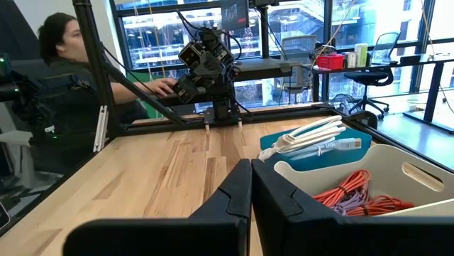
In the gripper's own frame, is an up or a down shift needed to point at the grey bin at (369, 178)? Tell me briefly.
The gripper should go down.
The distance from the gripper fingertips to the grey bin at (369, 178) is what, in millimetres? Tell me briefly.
Close to 319 millimeters.
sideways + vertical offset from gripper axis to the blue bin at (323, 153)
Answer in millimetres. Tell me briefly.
The gripper should go 138 millimeters right and 112 millimeters down.
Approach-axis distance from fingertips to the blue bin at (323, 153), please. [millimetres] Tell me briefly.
It's 239 millimeters.
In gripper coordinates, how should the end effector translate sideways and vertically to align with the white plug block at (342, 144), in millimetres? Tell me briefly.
The gripper should go 166 millimeters right and 98 millimeters down.
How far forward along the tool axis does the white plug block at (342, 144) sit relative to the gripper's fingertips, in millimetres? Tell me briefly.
241 millimeters from the fingertips.
